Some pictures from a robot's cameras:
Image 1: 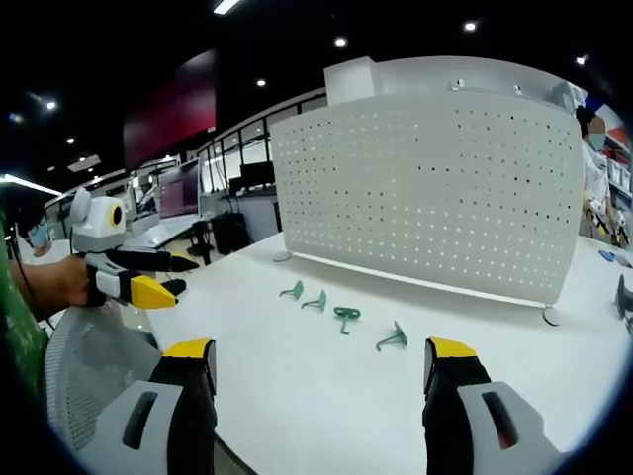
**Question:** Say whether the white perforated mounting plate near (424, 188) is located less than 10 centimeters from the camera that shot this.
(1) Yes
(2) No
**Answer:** (2) No

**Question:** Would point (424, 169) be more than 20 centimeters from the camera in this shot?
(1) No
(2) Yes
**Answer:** (2) Yes

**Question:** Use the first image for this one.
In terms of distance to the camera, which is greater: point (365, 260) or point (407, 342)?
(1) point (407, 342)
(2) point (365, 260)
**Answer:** (2) point (365, 260)

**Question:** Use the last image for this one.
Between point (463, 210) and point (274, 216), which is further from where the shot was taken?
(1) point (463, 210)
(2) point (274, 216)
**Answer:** (2) point (274, 216)

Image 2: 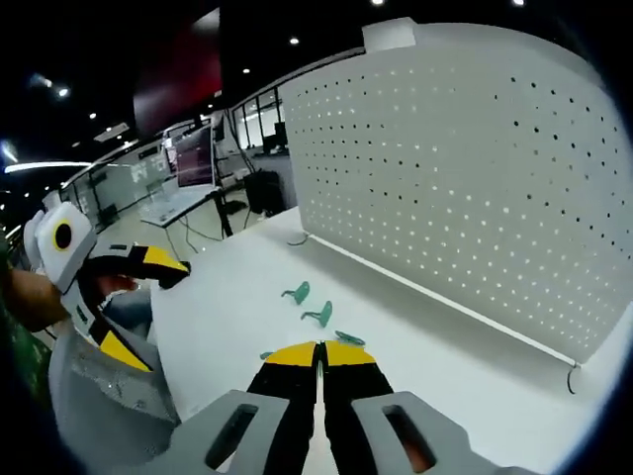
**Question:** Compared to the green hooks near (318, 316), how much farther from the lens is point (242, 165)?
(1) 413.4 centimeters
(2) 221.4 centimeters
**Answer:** (1) 413.4 centimeters

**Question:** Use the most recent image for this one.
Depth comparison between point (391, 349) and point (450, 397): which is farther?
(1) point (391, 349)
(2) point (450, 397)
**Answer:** (1) point (391, 349)

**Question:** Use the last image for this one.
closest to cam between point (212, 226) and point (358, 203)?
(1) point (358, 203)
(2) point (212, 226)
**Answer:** (1) point (358, 203)

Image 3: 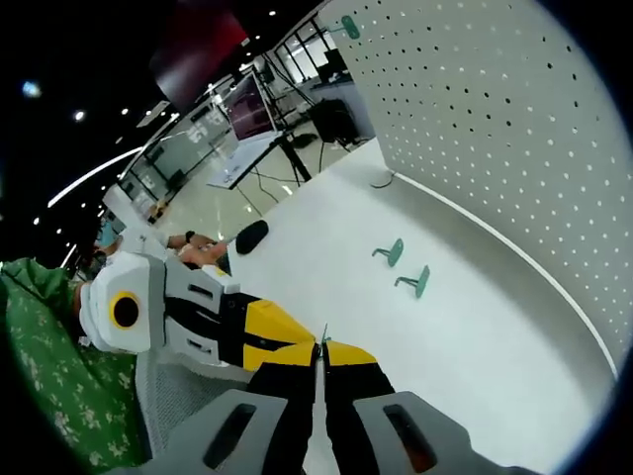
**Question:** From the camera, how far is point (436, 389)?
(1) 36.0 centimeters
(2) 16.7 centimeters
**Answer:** (2) 16.7 centimeters

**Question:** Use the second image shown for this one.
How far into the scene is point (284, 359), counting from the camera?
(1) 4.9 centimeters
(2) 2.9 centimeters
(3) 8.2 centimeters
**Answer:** (3) 8.2 centimeters

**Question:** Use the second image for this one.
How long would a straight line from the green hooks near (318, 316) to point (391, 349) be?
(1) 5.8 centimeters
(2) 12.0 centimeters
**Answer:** (2) 12.0 centimeters

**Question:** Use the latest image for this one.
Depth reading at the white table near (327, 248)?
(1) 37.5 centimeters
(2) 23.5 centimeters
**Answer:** (1) 37.5 centimeters

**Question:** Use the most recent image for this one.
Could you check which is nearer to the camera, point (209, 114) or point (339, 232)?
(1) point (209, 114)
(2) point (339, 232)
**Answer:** (2) point (339, 232)

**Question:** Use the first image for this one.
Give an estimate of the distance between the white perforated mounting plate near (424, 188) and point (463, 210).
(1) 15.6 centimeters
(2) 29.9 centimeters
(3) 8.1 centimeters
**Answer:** (3) 8.1 centimeters

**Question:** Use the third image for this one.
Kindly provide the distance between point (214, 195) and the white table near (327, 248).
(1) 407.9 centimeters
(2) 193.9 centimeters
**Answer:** (1) 407.9 centimeters

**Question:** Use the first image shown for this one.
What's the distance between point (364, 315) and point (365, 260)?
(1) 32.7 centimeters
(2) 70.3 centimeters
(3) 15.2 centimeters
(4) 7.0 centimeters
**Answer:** (3) 15.2 centimeters

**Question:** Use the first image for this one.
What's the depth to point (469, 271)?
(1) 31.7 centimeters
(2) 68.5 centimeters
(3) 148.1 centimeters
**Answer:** (1) 31.7 centimeters

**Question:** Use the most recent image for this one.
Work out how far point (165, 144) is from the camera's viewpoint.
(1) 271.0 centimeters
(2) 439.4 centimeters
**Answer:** (2) 439.4 centimeters

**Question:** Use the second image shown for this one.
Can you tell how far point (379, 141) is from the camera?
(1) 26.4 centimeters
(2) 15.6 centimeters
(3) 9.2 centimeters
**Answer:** (1) 26.4 centimeters

